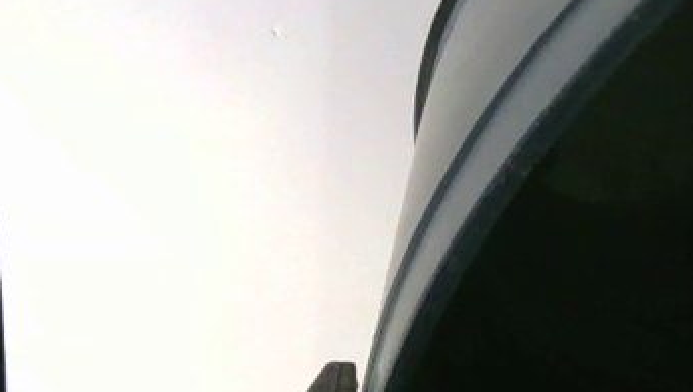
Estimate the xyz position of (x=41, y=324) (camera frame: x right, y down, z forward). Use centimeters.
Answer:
(-34.3, 14.6, 98.6)

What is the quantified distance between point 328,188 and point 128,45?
25.0 cm

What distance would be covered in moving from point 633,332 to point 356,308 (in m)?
0.598

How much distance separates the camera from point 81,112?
913 mm

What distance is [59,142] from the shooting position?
933mm

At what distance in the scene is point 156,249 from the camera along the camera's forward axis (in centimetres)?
89.8

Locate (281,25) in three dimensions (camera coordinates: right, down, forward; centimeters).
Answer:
(-5.7, -15.1, 80.1)

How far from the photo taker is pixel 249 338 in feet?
2.831

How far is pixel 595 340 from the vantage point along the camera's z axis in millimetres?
216

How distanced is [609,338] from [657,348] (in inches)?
0.51

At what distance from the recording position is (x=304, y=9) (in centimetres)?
78.9

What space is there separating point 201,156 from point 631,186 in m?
0.672

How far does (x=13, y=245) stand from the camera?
3.235 feet

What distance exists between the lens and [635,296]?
22.0 centimetres

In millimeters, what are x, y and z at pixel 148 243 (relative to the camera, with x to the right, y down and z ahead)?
(-202, 50, 900)

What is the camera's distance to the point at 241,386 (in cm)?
87.7

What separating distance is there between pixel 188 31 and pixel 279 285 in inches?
10.01

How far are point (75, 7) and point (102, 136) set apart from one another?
0.421 feet
